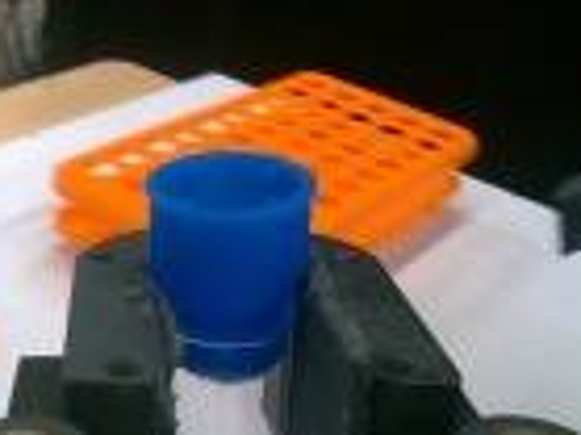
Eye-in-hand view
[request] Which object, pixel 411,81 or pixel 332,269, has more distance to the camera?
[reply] That's pixel 411,81.
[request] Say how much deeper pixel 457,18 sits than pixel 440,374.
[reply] Looks like 1.144 m.
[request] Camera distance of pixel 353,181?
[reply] It's 0.484 m away.
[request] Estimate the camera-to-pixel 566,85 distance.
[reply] About 1.154 m from the camera.
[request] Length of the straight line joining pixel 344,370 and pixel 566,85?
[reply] They're about 1.125 m apart.
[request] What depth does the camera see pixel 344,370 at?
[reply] Around 0.086 m.
